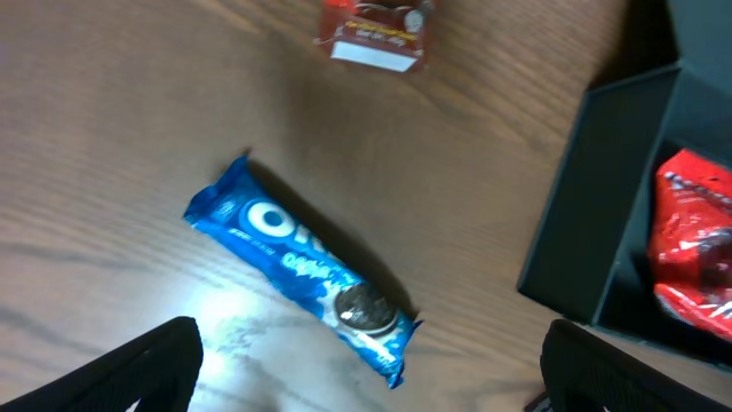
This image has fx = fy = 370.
The Euclidean distance from the gripper fingertips to the red snack bag located at (374, 32) is 19.9 cm.
Moving straight along its axis, the tool tip reaches the level of the small blue packet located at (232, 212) after 13.1 cm.
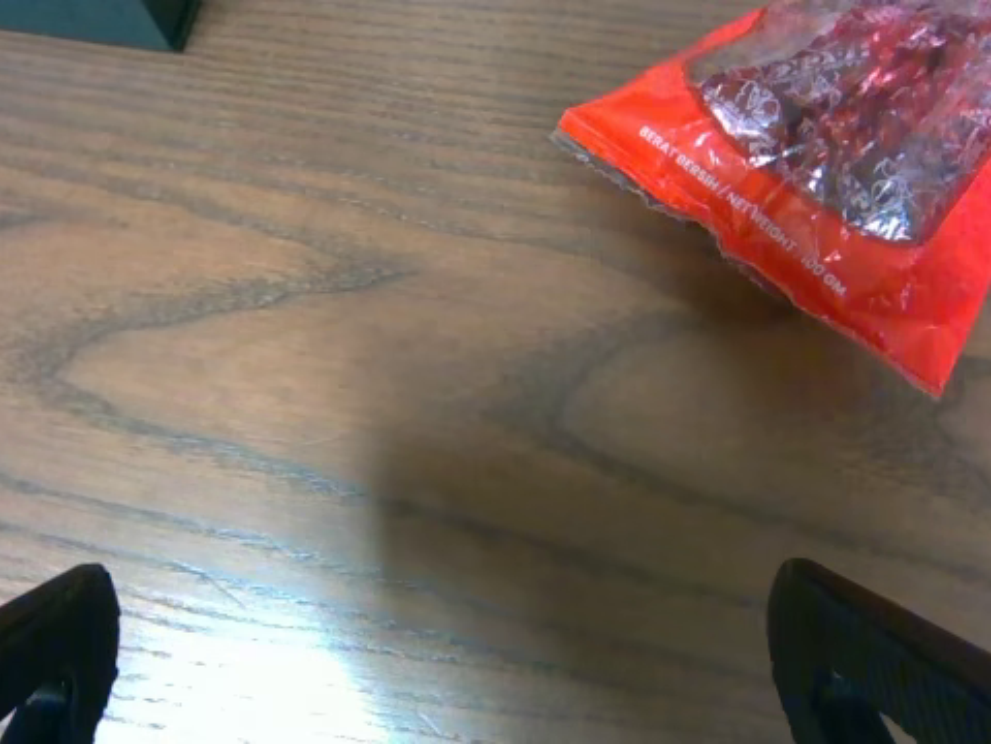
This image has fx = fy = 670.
The Euclidean distance from the gripper fingertips to the red snack bag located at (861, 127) is 15.3 cm.
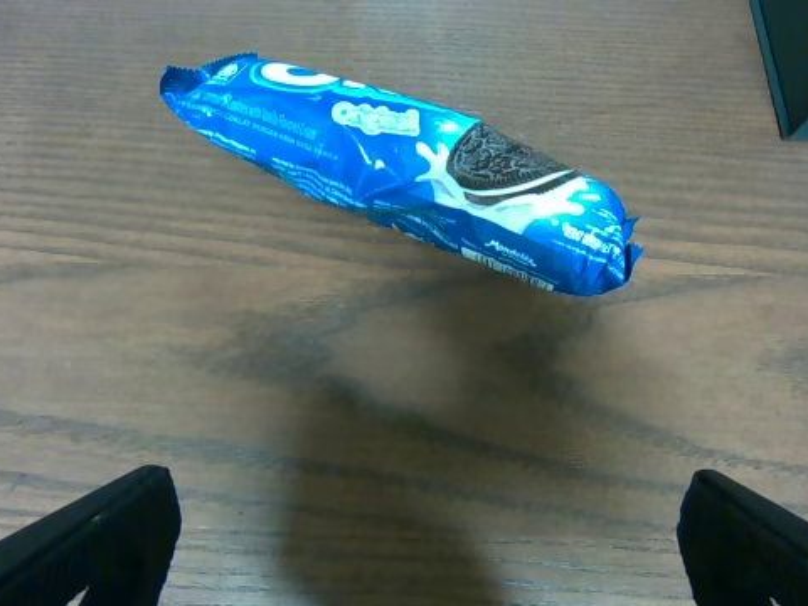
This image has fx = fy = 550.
The Euclidean distance from the gripper fingertips to the blue Oreo packet is 12.9 cm.
